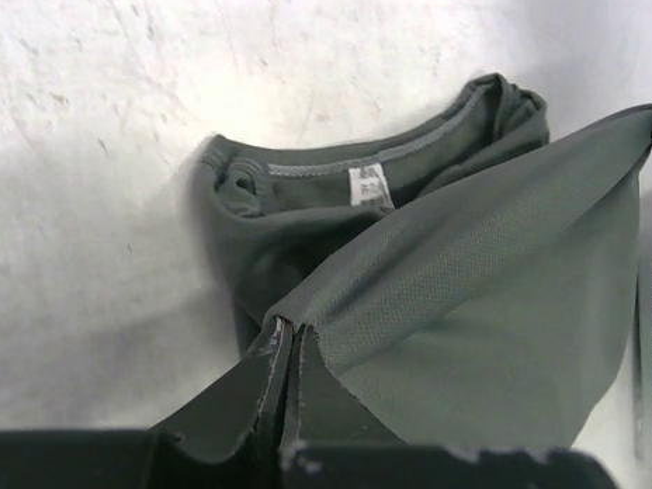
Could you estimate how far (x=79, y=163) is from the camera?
0.166 m

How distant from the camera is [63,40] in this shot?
0.534 ft

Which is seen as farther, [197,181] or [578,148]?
[578,148]

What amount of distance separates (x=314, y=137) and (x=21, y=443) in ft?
0.660

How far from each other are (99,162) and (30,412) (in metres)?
0.078

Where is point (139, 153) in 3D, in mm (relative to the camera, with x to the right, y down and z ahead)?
(-60, -29, 178)

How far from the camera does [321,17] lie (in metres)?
0.226

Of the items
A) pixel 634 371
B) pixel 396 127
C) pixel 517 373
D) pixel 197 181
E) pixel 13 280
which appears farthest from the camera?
pixel 634 371

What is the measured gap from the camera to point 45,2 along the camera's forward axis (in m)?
0.160

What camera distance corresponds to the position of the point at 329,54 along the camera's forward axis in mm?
229

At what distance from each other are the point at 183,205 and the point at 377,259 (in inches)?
2.73

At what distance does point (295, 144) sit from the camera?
0.719 feet

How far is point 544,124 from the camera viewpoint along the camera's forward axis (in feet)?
0.970

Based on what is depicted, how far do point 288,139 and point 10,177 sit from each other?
10.0cm

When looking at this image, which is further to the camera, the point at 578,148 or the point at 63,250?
the point at 578,148

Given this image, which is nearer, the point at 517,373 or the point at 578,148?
the point at 578,148

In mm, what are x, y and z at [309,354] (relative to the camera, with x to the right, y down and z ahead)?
(-3, 23, 114)

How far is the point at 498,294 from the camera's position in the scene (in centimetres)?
26.5

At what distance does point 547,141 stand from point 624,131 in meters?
0.056

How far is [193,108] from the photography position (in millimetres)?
190

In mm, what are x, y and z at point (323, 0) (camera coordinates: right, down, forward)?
(-1, -98, 227)

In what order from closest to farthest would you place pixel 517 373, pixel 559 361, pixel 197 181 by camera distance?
1. pixel 197 181
2. pixel 517 373
3. pixel 559 361

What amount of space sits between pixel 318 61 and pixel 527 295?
0.154m
